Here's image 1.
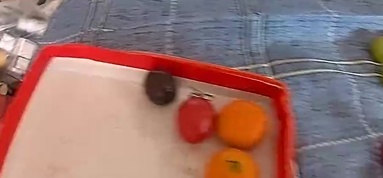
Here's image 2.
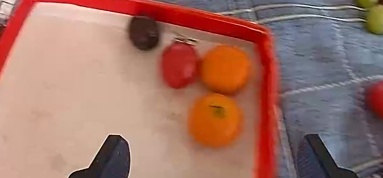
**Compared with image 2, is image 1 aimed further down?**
no

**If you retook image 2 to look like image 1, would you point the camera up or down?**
up

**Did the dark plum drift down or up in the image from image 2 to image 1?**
down

